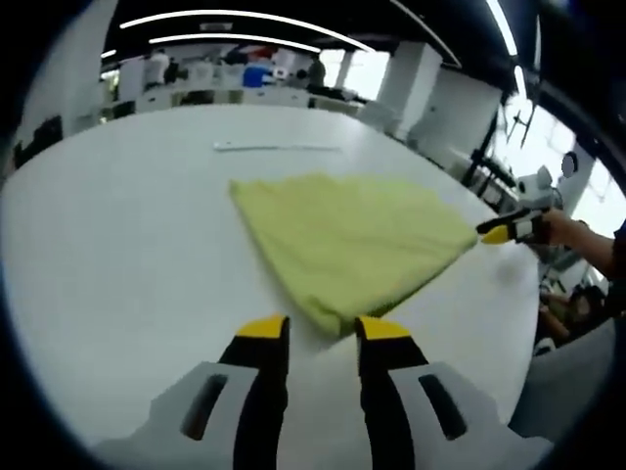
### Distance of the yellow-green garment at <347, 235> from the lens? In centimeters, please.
Around 22.4 cm.

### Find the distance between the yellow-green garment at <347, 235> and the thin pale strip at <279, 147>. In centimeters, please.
About 26.8 cm apart.

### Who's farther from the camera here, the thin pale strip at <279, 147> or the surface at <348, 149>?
The surface at <348, 149> is the farther one.

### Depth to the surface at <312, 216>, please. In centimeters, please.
Depth: 23.2 cm.

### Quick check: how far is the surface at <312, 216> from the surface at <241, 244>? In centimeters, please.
About 8.6 cm.

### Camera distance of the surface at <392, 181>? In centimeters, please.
Approximately 39.4 cm.

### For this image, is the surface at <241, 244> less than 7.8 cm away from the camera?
No

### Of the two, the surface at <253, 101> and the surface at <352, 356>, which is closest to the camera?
Should be the surface at <352, 356>.

